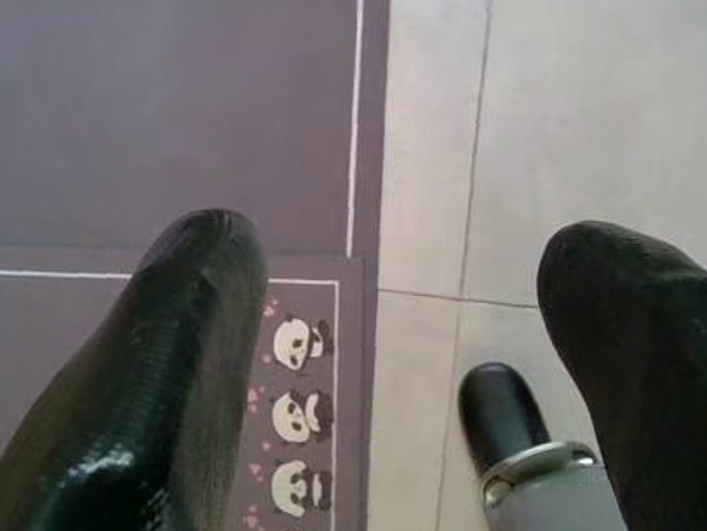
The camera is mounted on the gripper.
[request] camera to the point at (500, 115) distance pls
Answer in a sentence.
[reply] The depth is 645 mm.
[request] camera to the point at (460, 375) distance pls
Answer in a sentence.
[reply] The depth is 665 mm.
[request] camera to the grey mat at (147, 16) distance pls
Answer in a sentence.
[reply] The depth is 667 mm.
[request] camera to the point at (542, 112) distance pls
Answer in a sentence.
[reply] The depth is 641 mm.
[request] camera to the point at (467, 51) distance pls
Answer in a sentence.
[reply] The depth is 643 mm.
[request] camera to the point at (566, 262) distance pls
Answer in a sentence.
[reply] The depth is 97 mm.
